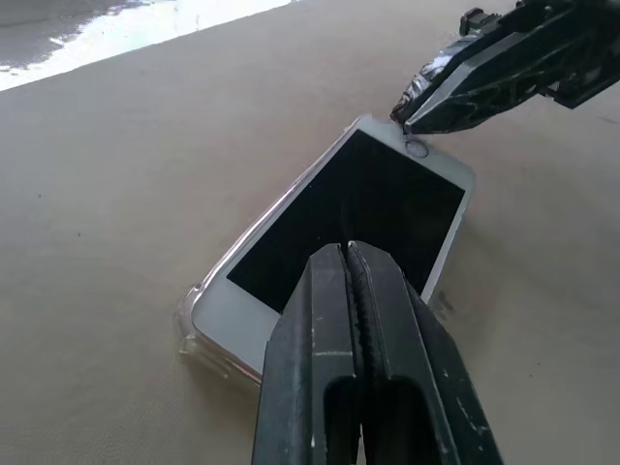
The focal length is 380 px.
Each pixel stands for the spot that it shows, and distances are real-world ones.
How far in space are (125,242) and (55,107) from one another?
0.062 meters

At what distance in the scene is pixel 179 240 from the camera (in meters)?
0.118

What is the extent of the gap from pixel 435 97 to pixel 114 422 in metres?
0.138

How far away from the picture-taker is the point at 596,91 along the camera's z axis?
5.68 inches

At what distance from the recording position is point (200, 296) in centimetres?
10.3

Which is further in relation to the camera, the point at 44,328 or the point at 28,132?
the point at 28,132

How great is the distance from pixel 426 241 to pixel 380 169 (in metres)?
0.034

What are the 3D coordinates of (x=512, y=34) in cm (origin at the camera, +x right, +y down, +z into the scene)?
(7.2, -7.1, 13.4)

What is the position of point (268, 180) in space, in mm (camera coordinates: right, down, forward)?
(-15, -20, 145)

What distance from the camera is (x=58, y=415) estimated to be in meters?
0.083

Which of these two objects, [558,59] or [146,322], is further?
[558,59]

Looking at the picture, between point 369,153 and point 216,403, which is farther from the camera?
point 369,153

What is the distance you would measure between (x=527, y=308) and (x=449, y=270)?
3.1cm

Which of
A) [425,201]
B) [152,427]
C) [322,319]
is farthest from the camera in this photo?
[425,201]

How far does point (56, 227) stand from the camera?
4.27 inches

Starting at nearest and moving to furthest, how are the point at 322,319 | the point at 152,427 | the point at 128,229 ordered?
the point at 322,319 < the point at 152,427 < the point at 128,229

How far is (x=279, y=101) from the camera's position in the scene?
0.175 metres

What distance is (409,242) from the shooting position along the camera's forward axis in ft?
0.448

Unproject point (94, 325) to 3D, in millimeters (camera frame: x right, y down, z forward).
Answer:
(-55, 24, 97)

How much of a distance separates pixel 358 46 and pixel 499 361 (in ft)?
0.625

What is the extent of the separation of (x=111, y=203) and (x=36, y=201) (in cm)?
2.0

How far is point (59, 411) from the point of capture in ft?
0.275

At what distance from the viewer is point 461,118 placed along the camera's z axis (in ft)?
0.446
